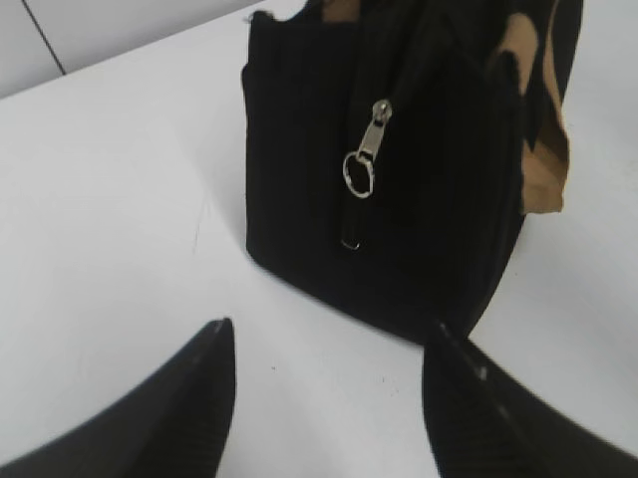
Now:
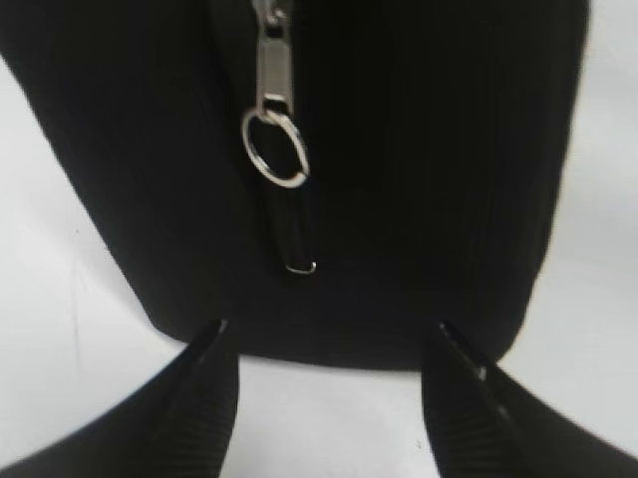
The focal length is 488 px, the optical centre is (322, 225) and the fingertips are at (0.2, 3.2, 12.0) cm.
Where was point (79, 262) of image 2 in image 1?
[210, 192]
